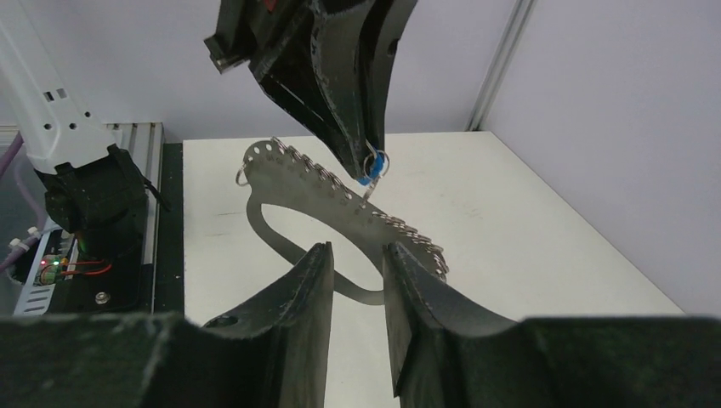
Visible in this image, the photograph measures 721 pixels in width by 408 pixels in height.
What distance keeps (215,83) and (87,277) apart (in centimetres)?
40.8

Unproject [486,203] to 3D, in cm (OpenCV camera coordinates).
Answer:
(23.6, -0.7, 68.9)

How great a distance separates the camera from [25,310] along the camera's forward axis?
39.7cm

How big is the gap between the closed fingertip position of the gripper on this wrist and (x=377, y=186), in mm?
524

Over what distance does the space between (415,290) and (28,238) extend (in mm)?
561

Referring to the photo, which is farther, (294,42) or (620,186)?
(620,186)

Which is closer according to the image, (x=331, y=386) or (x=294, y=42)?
(x=294, y=42)

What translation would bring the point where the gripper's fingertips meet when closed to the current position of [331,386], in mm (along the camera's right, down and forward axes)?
(-31, 174, 241)

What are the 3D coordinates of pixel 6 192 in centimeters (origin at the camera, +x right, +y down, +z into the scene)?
(-49.6, -2.1, 50.9)

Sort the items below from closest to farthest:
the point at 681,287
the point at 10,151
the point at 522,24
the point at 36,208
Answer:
the point at 10,151, the point at 36,208, the point at 681,287, the point at 522,24

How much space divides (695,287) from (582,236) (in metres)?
0.167

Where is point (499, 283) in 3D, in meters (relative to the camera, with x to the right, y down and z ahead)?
(0.206, 0.113, 0.544)

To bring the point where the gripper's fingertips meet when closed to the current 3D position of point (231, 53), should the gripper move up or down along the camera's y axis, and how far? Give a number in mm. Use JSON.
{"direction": "up", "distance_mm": 92}

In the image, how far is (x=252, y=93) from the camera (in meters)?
0.719

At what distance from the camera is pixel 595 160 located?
671 millimetres

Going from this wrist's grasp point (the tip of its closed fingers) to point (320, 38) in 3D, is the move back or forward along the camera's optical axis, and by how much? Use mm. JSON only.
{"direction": "back", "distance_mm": 23}

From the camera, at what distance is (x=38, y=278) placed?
0.421 meters

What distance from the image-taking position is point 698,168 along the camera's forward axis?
526 millimetres

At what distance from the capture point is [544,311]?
1.695 feet

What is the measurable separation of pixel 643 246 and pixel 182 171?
789mm

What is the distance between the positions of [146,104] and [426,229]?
55.6 cm

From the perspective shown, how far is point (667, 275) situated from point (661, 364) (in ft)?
2.378

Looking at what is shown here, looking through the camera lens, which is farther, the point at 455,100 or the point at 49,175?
the point at 455,100

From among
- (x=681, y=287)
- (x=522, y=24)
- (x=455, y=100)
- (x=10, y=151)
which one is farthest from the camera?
(x=455, y=100)

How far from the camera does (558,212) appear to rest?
0.711 metres

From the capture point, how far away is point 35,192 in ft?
1.677

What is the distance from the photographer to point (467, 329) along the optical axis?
66 mm
